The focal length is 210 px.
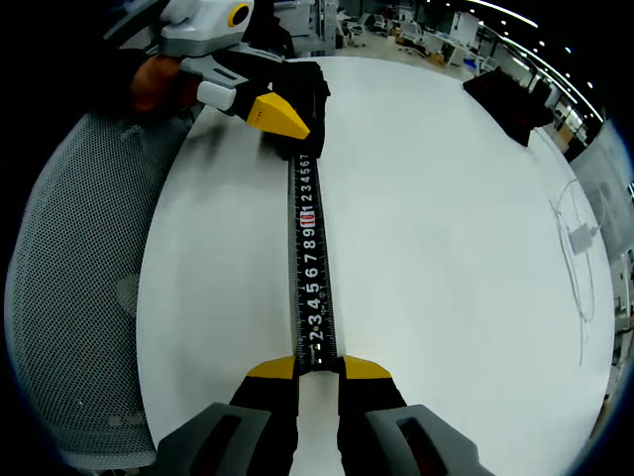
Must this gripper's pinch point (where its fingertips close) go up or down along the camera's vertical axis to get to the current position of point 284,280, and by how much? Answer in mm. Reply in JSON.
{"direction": "up", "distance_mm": 43}

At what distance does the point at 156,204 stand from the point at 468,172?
362 millimetres

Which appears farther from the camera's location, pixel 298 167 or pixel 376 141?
pixel 376 141

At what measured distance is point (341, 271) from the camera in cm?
14.5

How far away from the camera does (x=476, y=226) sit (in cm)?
15.7

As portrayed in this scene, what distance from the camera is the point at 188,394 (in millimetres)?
111

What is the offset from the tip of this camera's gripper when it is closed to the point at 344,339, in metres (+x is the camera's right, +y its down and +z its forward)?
(0.013, -0.006, 0.003)

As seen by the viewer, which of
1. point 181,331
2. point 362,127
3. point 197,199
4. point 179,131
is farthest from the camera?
point 179,131

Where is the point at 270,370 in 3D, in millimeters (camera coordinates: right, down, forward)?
(-22, 53, 84)

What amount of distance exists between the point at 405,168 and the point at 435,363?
0.172 metres

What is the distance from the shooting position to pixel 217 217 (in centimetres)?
16.4

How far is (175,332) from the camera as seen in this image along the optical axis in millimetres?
129

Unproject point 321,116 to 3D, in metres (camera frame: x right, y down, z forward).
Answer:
(0.002, -0.120, 0.156)

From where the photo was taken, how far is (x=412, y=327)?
5.09 inches

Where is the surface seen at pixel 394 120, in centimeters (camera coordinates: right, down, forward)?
(9.4, -16.4, 20.9)

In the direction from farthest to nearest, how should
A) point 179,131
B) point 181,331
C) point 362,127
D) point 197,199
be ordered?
point 179,131 > point 362,127 > point 197,199 > point 181,331

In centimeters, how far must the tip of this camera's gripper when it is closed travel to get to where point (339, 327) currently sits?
1.7

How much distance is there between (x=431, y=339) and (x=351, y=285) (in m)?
0.072

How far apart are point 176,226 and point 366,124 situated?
227mm

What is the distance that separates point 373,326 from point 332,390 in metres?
0.051

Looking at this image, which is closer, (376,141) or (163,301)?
(163,301)

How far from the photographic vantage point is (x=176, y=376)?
0.380ft

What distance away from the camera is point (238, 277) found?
14.5cm

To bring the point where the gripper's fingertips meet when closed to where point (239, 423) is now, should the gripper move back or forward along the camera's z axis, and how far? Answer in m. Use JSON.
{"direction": "back", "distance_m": 0.078}

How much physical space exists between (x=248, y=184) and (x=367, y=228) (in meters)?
0.110

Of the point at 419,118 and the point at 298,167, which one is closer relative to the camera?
the point at 298,167

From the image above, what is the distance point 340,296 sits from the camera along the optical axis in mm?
139
